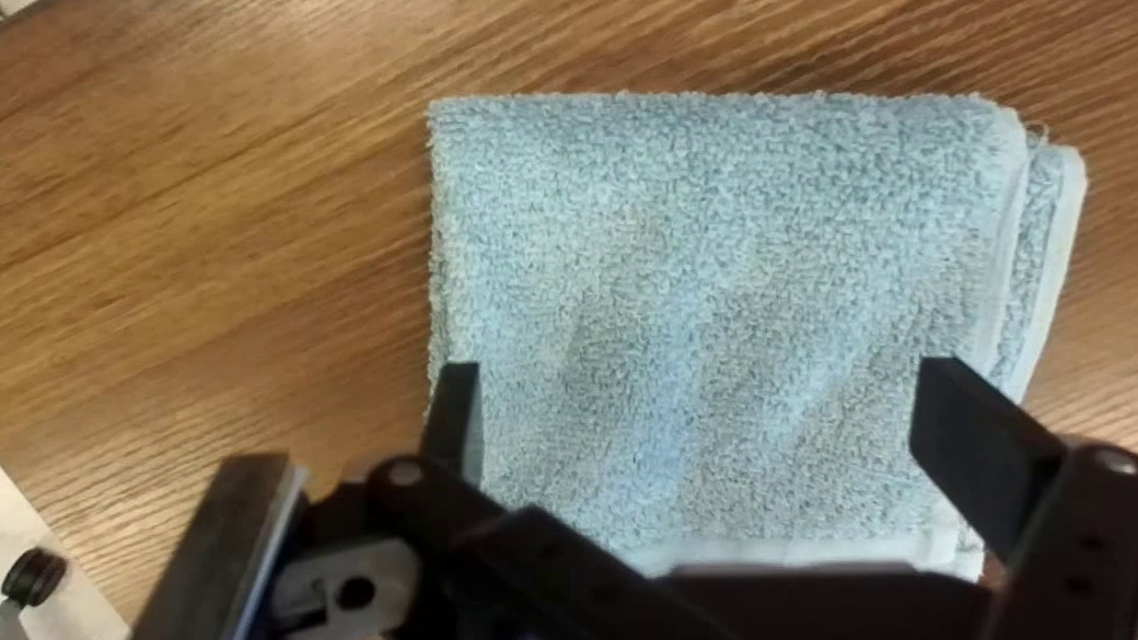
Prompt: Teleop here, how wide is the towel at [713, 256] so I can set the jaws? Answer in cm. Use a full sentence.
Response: The towel at [713, 256] measures 18.3 cm across.

